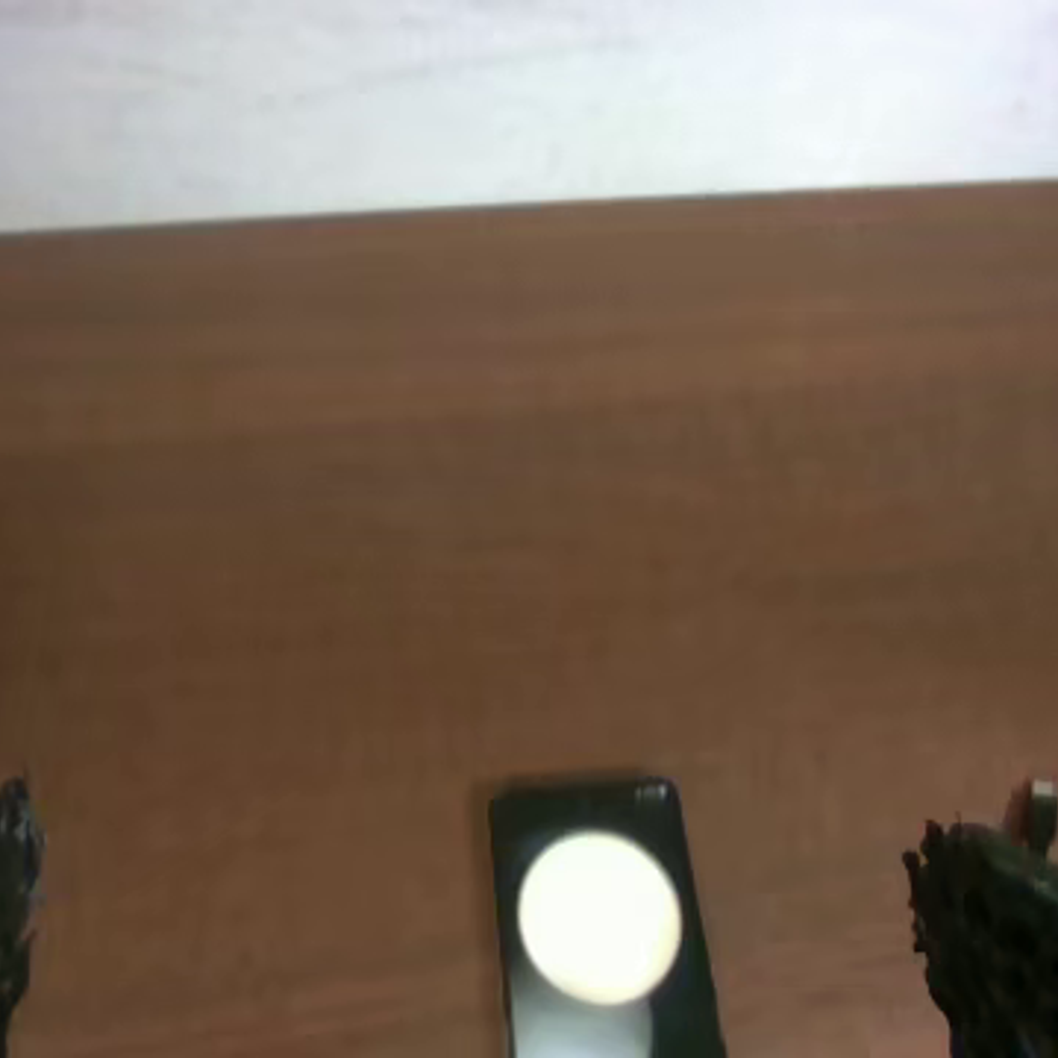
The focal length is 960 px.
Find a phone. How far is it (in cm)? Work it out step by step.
Location: (595, 883)
Endpoints: (501, 931), (697, 912)
Span in the image = sqrt((697 - 501)**2 + (931 - 912)**2) = 197 px
Real span ~ 6.9 cm
Distance from the camera = focal length * real span / span in the image = 960 * 6.9 / 197 = 33.6 cm
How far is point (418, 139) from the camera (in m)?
0.496
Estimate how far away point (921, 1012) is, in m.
0.323
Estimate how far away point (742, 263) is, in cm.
52.3
